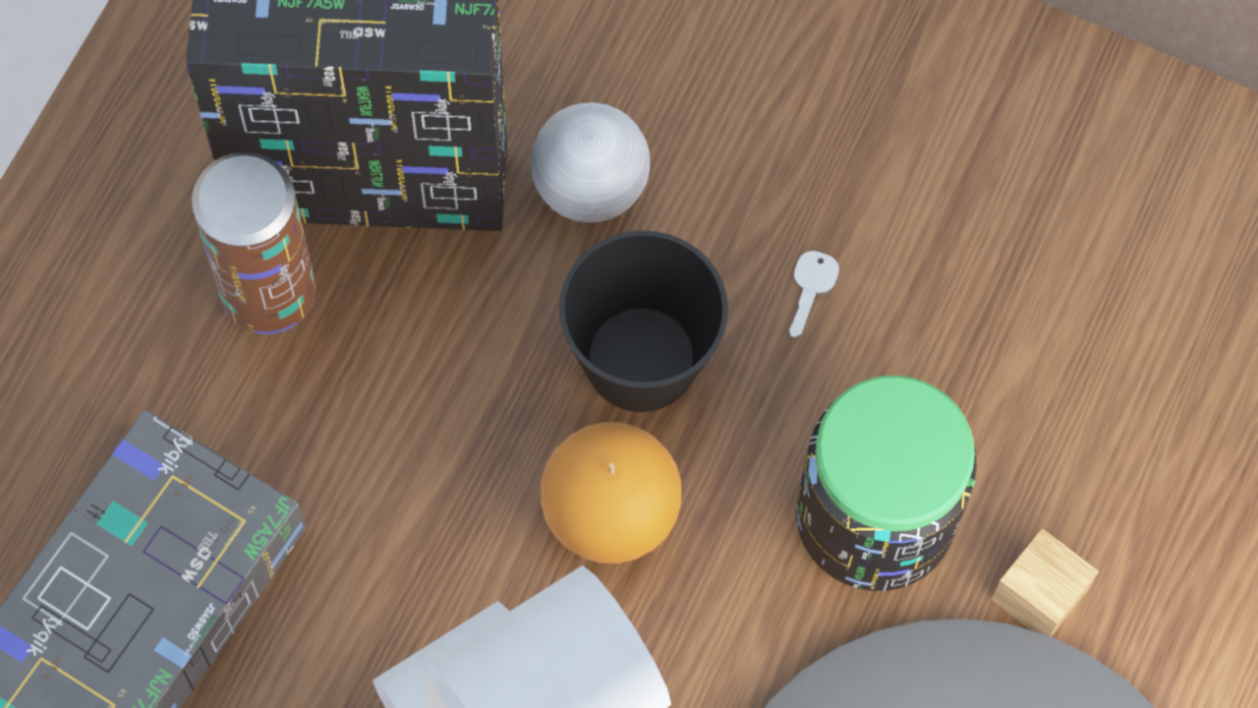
The cup @ (643, 317) has a depth from the camera of 5.3 feet.
The z-distance from the camera to the jar @ (886, 483) is 4.8 feet.
The distance between the lens and the cube @ (1044, 584) is 5.0 feet.
